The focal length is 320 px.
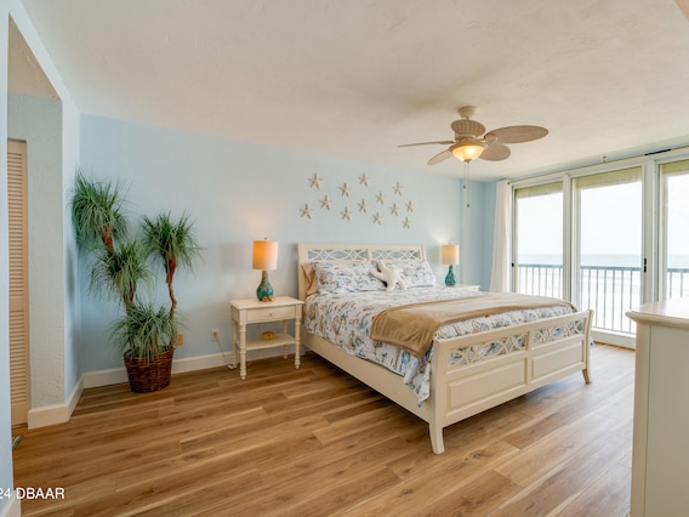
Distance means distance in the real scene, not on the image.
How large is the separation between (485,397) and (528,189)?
13.2ft

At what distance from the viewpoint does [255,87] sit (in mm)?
2453

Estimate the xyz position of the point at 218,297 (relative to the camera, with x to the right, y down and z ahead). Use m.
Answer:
(-1.35, 0.43, 3.52)

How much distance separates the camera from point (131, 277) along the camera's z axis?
267cm

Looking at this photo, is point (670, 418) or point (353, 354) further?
point (353, 354)

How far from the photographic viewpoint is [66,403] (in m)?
2.39

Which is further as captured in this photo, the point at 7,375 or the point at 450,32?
the point at 450,32

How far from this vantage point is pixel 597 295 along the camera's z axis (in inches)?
177

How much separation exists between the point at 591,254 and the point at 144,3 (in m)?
5.32

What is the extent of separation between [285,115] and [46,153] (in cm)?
175

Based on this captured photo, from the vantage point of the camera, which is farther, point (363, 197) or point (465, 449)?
point (363, 197)

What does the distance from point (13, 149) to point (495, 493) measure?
12.0 feet

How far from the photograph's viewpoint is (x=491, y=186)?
5.49 meters

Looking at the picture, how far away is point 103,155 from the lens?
305 cm

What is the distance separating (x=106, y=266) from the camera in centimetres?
274

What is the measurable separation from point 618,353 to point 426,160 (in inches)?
131

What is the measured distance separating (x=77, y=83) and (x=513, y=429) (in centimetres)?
406

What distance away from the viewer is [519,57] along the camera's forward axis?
77.9 inches

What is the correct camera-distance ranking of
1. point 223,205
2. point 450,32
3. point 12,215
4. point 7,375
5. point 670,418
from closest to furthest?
point 670,418
point 7,375
point 450,32
point 12,215
point 223,205

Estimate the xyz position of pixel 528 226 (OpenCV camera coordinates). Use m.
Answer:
(2.99, -0.52, 5.08)

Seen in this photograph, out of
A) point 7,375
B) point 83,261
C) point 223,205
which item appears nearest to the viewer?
point 7,375

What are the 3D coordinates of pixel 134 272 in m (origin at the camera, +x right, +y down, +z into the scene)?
(-1.71, 0.11, 2.68)

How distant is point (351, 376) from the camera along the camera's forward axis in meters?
3.23
